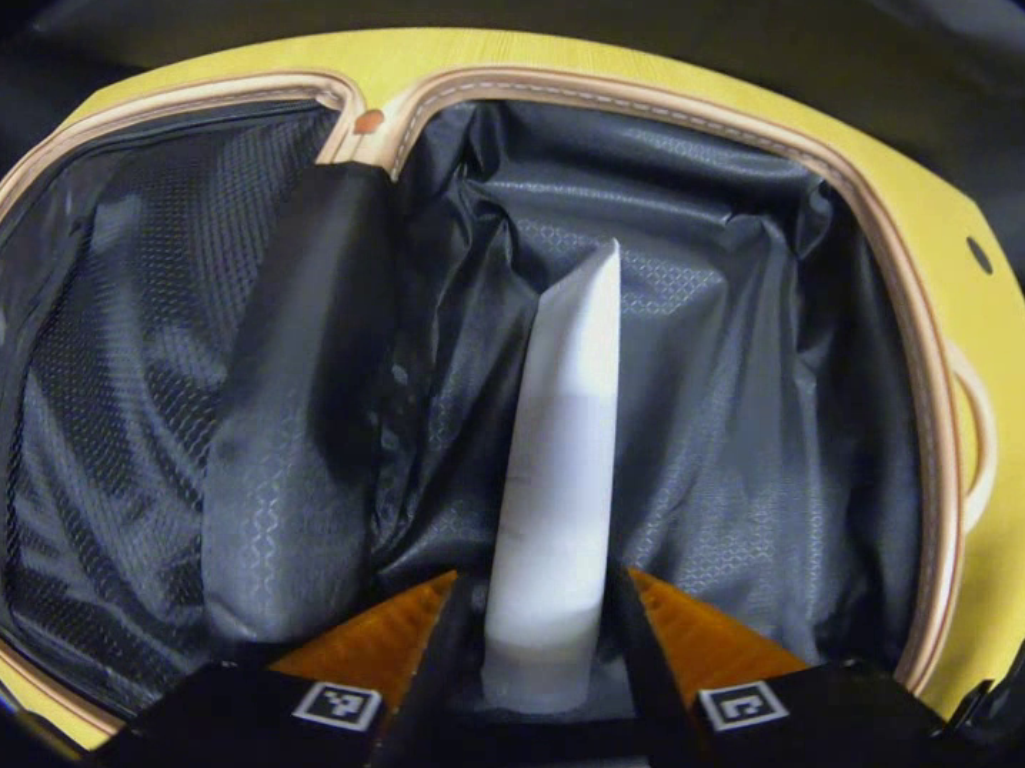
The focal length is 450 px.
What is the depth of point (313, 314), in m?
0.094
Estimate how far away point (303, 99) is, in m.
0.122
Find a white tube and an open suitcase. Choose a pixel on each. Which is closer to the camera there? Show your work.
White tube: at (561, 484), depth: about 12.8 cm
Open suitcase: at (640, 343), depth: about 18.1 cm
Comparison: 12.8 < 18.1
Closer to the camera: white tube
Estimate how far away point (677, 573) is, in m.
0.152
